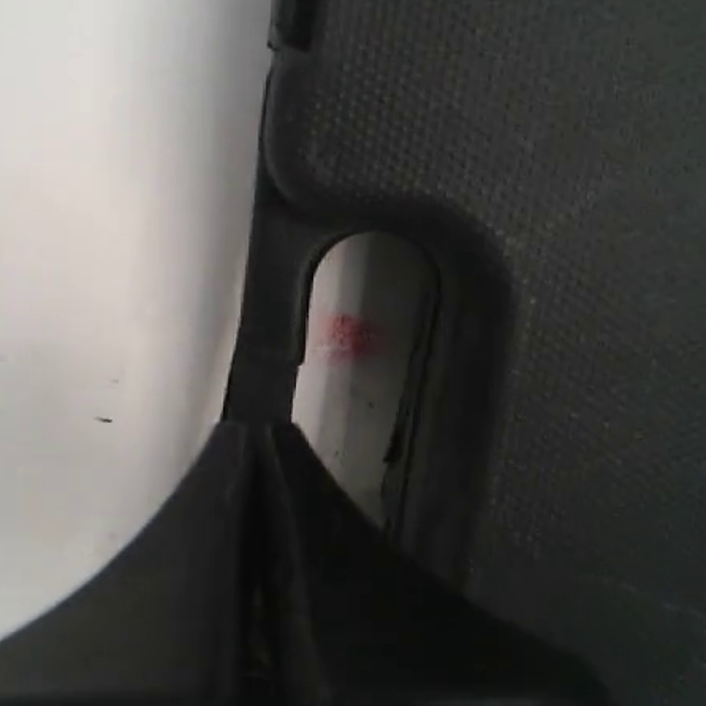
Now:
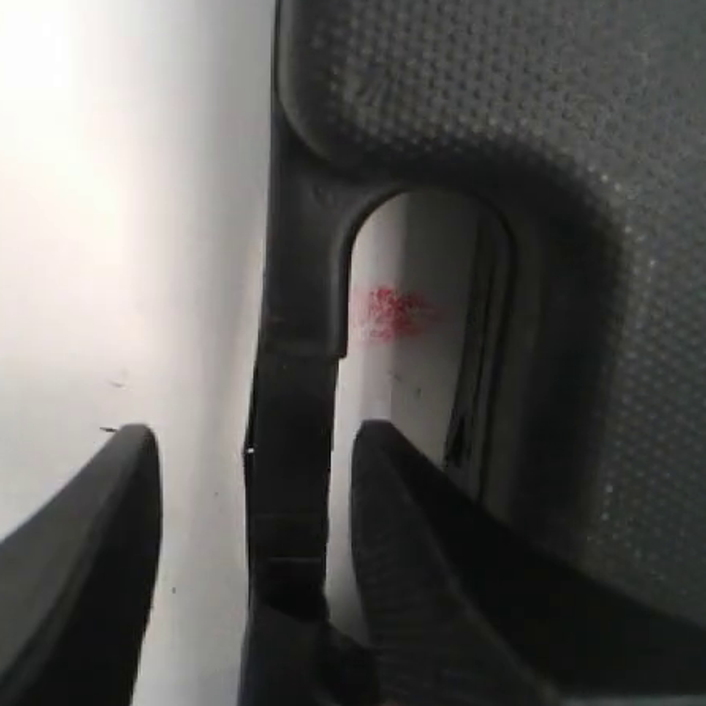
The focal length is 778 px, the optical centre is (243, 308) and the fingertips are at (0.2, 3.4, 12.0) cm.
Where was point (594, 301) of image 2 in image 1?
[490, 329]
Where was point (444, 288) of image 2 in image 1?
[394, 318]
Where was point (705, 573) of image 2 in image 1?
[568, 553]
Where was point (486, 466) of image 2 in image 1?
[410, 461]
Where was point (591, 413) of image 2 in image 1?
[485, 419]
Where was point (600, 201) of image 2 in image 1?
[495, 251]
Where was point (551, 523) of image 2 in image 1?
[453, 506]
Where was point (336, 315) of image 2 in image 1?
[297, 329]
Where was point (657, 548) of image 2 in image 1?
[532, 530]
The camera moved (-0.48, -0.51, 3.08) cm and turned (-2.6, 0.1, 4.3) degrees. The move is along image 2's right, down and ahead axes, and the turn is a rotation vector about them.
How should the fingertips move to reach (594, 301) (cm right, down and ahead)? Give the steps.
Match in image 1: (490, 329)
Lens distortion: small
With the camera's turn undone = (490, 329) rotated by (2.6, -0.1, -4.3) degrees = (488, 275)
Parallax in x = 488 − 594 = -106 px
Pixels from centre = 488 − 243 = 245 px
Depth = (focal length × move right − pixels from centre × move ahead) / parallax = (778 × (-0.48) − 245 × 3.08) / (-106) = (-373.44 − 754.6) / (-106) = -1128.04 / (-106) = 10.6 cm
Right of the camera = (x − centre x) × depth / focal length = (594 − 243) × 10.6 / 778 = 4.8 cm
Down from the camera = (y − centre y) × depth / focal length = (301 − 308) × 10.6 / 778 = -0.1 cm
Offset = (right, down, depth) − fingertips = (4.8, -0.1, 10.6) − (0.2, 3.4, 12.0) = (4.6, -3.5, -1.4) cm
Between the fingers? no
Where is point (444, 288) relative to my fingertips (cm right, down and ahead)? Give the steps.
Match in image 1: (394, 318)
Lens distortion: small
With the camera's turn undone = (394, 318) rotated by (2.6, -0.1, -4.3) degrees = (392, 271)
Parallax in x = 392 − 444 = -52 px
Pixels from centre = 392 − 243 = 149 px
Depth = (focal length × move right − pixels from centre × move ahead) / parallax = (778 × (-0.48) − 149 × 3.08) / (-52) = (-373.44 − 458.92) / (-52) = -832.36 / (-52) = 16.0 cm
Right of the camera = (x − centre x) × depth / focal length = (444 − 243) × 16.0 / 778 = 4.1 cm
Down from the camera = (y − centre y) × depth / focal length = (288 − 308) × 16.0 / 778 = -0.4 cm
Offset = (right, down, depth) − fingertips = (4.1, -0.4, 16.0) − (0.2, 3.4, 12.0) = (3.9, -3.8, 4.0) cm
Between the fingers? no
